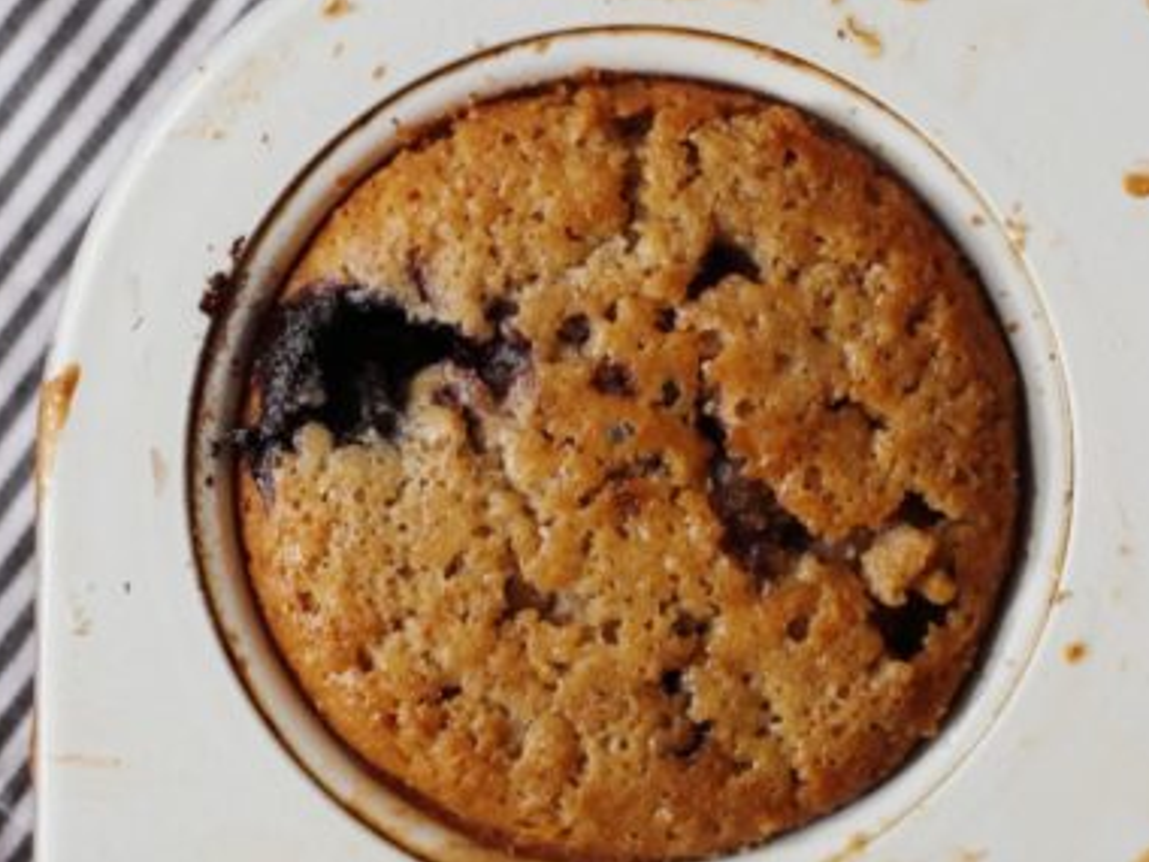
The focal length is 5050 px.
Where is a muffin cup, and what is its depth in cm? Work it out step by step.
Location: (228, 470)
Edge pixels: (192, 527), (1068, 412)
Size in pixels = sqrt((1068 - 192)**2 + (527 - 412)**2) = 884 px
Real size ~ 7.2 cm
Distance = focal length * real size / size in pixels = 5050 * 7.2 / 884 = 41.1 cm
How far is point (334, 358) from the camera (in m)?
0.412
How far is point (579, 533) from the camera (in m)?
0.411
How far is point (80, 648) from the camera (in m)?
0.406
